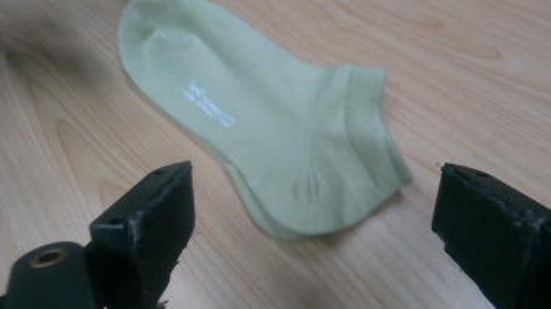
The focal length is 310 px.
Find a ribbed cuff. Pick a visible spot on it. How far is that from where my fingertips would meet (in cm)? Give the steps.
Where the fingertips would meet: pixel (307, 184), depth ≈ 11.2 cm
Ribbed cuff: pixel (370, 124), depth ≈ 15.4 cm
Forward = object depth − fingertip depth = 15.4 − 11.2 = 4.2 cm
Right of the fingertips ≈ 3.4 cm
Down from the fingertips ≈ -2.7 cm
Distance = √(forward² + right² + down²) = √(4.2² + 3.4² + (-2.7)²) = 6.0 cm
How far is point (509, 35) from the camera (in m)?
0.20
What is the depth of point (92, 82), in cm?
20.3
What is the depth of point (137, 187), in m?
0.08
